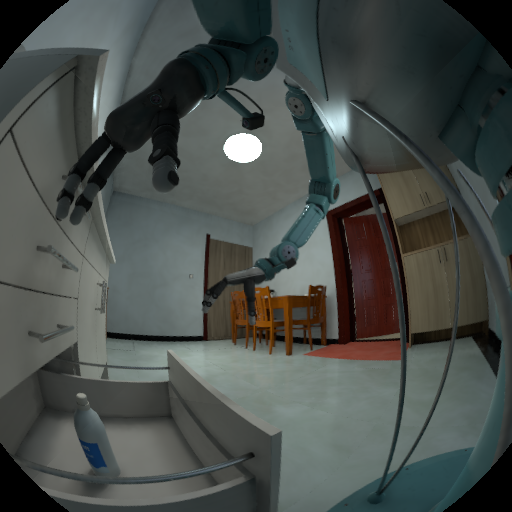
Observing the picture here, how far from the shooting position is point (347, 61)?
2.87 inches

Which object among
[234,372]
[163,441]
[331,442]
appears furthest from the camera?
[234,372]

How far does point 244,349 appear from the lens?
2.597 metres

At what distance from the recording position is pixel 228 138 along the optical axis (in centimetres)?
217.4

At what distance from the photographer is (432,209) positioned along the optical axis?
1508mm

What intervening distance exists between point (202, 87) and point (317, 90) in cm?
15.8

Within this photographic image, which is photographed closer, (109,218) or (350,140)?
(350,140)

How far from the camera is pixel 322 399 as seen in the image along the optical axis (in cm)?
87.7

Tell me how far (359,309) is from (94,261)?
3108 mm

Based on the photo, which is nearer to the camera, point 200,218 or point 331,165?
point 331,165

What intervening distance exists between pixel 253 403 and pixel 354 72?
51.73 inches

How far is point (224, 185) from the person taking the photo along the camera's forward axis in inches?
125.55

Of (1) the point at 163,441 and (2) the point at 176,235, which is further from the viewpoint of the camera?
(2) the point at 176,235

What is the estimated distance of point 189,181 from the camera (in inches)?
118.08

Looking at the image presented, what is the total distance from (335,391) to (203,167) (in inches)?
124.57

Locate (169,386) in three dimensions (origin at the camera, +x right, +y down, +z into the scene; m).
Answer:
(-0.285, 0.430, 0.482)

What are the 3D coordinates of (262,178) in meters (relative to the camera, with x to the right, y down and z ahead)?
(0.109, -1.305, 3.035)

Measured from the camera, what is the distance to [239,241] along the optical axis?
4.486 meters

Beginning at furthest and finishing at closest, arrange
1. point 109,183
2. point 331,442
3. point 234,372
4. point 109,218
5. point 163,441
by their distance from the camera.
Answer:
point 109,218
point 109,183
point 234,372
point 331,442
point 163,441

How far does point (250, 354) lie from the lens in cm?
226.9

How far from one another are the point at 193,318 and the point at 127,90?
373.8cm

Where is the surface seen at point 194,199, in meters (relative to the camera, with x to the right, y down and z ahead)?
(-1.225, -1.125, 3.555)

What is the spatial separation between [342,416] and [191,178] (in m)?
3.464
